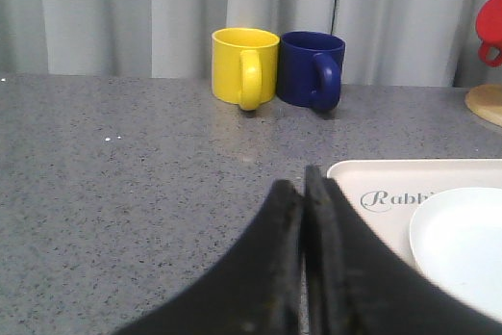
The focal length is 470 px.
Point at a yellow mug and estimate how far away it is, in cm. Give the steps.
Pixel: (244, 59)
Edges: (212, 69), (276, 69)
Span in the image = 276 - 212 = 64 px
Real span ≈ 8.4 cm
Distance = focal length · real span / span in the image = 470 · 8.4 / 64 = 61.7 cm
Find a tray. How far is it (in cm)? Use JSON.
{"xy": [385, 191], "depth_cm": 45.6}
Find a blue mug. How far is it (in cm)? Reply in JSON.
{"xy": [311, 57], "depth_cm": 59.0}
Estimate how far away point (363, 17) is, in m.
0.680
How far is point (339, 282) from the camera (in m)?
0.072
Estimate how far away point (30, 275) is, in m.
0.325
